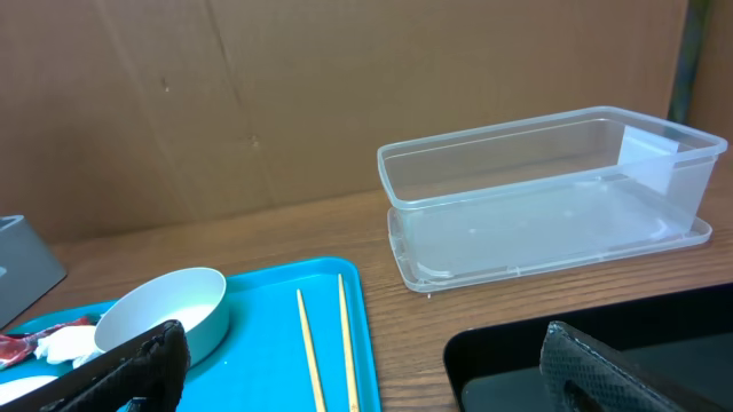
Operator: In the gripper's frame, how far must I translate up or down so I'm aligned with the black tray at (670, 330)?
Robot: Down 129 millimeters
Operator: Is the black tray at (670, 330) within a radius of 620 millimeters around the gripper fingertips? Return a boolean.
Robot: True
